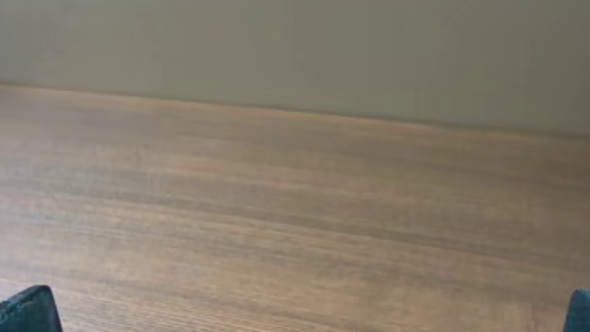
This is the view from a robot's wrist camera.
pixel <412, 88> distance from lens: 60.2 centimeters.
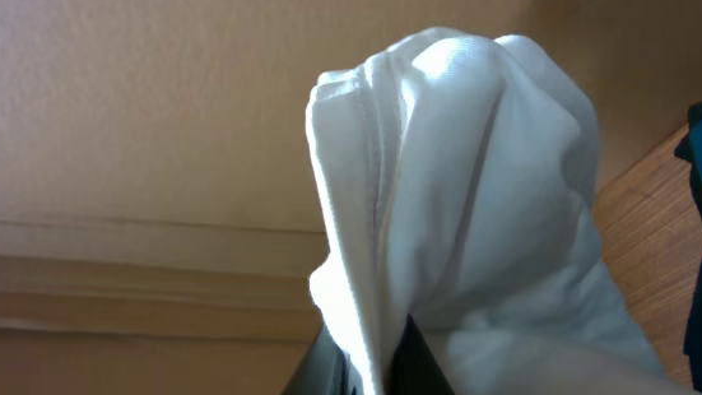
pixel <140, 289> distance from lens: 41.7 centimeters.
